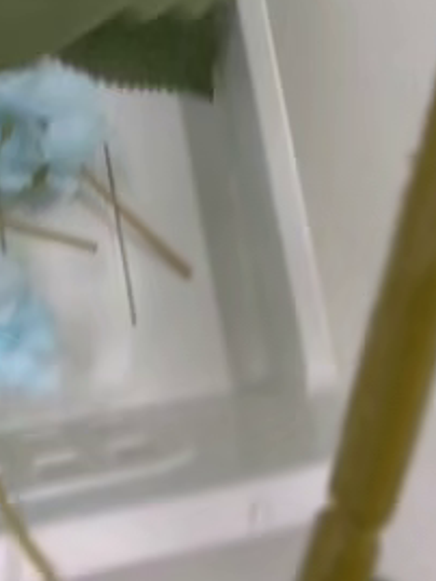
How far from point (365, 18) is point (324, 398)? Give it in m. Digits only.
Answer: 0.177
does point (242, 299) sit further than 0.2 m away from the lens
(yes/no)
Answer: yes
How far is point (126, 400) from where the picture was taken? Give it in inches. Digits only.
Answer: 13.3
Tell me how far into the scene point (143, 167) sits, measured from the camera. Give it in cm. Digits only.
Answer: 34.8
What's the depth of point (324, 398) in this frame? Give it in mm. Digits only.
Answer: 325
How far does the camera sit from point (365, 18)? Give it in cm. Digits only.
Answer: 38.7
